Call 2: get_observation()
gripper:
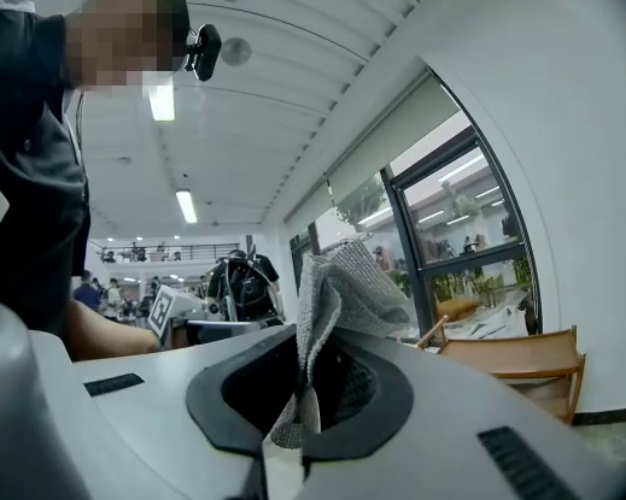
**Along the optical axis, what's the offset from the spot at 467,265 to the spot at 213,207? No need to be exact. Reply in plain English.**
Along the optical axis, the spot at 213,207 is offset behind the spot at 467,265 by 2.1 m.

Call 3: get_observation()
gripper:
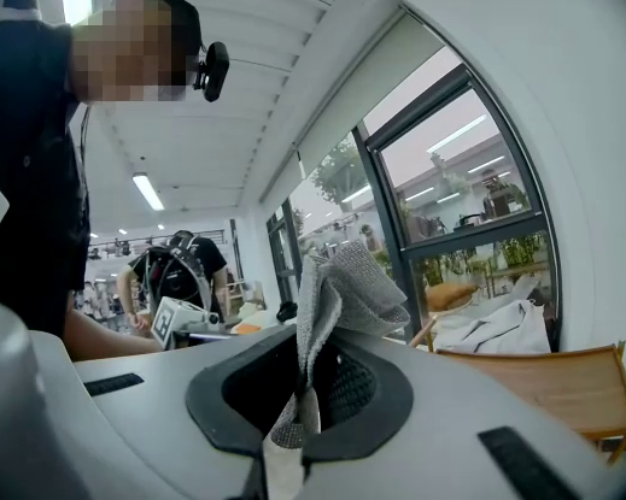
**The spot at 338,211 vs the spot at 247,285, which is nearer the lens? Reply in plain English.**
Of the two, the spot at 338,211 and the spot at 247,285, the one nearest the camera is the spot at 338,211.

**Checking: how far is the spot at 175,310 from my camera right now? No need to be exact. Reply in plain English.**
The distance from the camera to the spot at 175,310 comes out to 0.2 m.

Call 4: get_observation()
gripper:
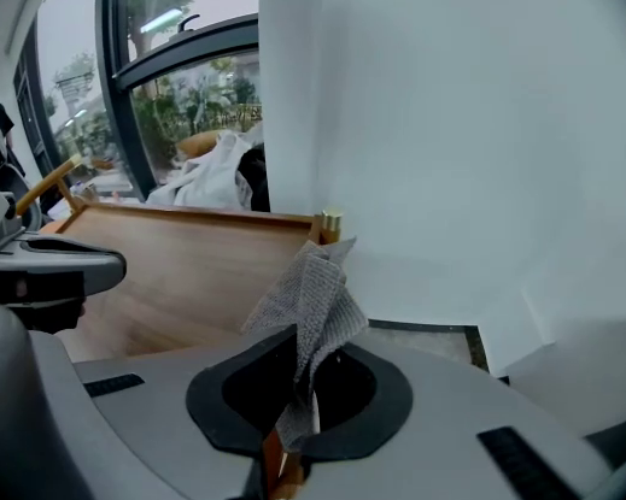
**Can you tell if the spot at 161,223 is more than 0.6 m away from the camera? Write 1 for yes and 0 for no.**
0

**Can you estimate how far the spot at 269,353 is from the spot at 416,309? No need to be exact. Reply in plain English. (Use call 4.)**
The direct distance between the spot at 416,309 and the spot at 269,353 works out to 0.7 m.

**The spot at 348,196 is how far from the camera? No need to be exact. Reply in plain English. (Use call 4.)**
From where the picture was taken, the spot at 348,196 is about 0.4 m away.

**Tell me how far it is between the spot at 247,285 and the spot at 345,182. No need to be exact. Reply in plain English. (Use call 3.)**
The real-world distance between the spot at 247,285 and the spot at 345,182 is approximately 3.1 m.

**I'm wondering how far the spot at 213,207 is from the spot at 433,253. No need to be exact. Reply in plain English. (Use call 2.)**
The Euclidean distance from the spot at 433,253 to the spot at 213,207 measures 3.5 m.

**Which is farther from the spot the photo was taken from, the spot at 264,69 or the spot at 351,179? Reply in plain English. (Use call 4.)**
Of the pair the spot at 264,69 and the spot at 351,179, the one farther out is the spot at 351,179.

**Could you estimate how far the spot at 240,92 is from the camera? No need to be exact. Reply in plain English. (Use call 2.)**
The camera is separated from the spot at 240,92 by 1.3 m.

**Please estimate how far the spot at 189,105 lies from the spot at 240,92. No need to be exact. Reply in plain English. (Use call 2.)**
The spot at 189,105 and the spot at 240,92 sit about 0.5 m from each other.

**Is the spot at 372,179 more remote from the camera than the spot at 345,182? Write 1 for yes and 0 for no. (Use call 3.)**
0

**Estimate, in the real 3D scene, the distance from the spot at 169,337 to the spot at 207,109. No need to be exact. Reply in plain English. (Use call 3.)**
A straight line from the spot at 169,337 to the spot at 207,109 would be 2.2 m long.

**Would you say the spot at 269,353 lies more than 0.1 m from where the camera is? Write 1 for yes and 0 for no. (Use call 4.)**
0

